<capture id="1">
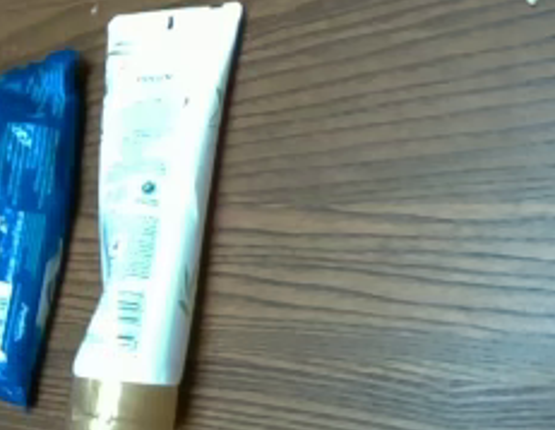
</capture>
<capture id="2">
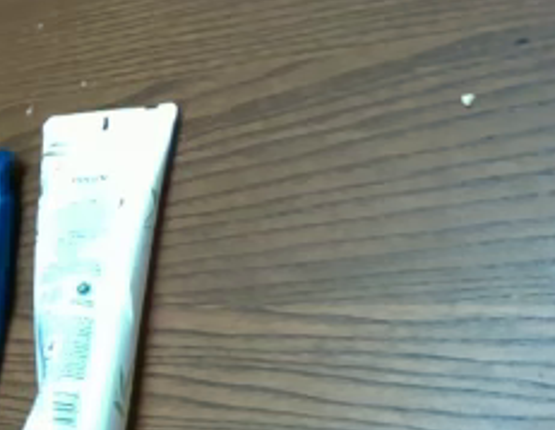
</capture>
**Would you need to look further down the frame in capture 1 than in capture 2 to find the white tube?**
No

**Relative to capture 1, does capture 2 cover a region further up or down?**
Up

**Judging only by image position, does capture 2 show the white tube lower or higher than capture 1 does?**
Lower

